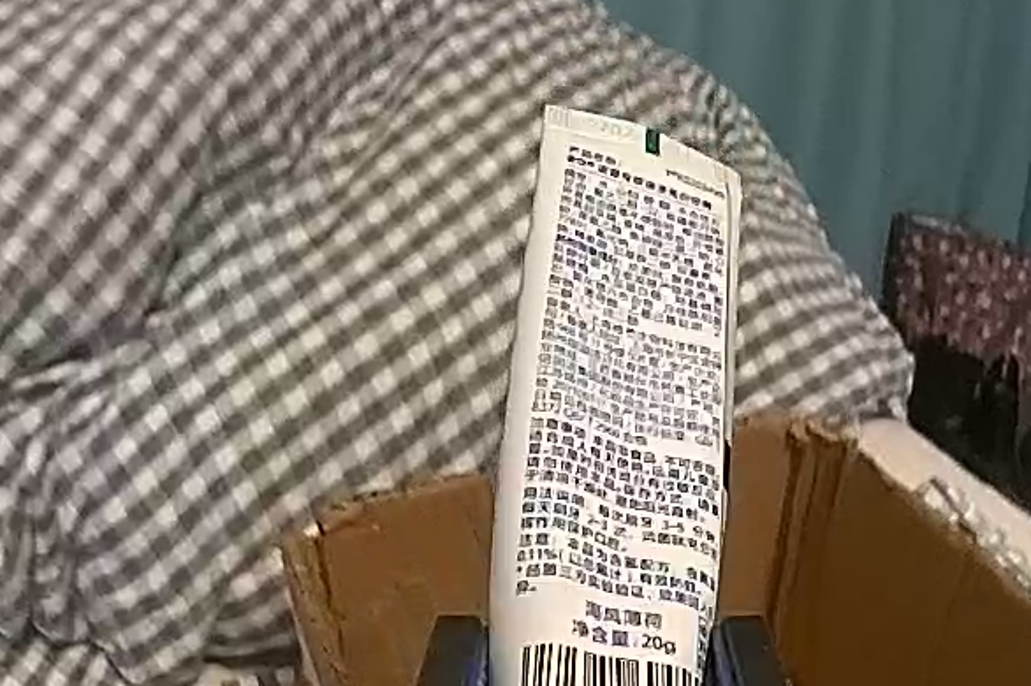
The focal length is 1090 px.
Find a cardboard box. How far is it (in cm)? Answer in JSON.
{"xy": [903, 634], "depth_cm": 41.9}
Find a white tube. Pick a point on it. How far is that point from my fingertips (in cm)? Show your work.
Where the fingertips would meet: pixel (590, 657), depth ≈ 13.1 cm
White tube: pixel (620, 372), depth ≈ 13.7 cm
Forward = object depth − fingertip depth = 13.7 − 13.1 = 0.6 cm
Right of the fingertips ≈ 0.4 cm
Down from the fingertips ≈ -3.5 cm
Total distance = √(forward² + right² + down²) = √(0.6² + 0.4² + (-3.5)²) = 3.6 cm
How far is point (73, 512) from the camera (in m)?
0.443
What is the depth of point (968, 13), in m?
1.800
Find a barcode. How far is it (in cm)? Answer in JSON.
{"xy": [562, 681], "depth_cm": 11.5}
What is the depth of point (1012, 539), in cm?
59.9
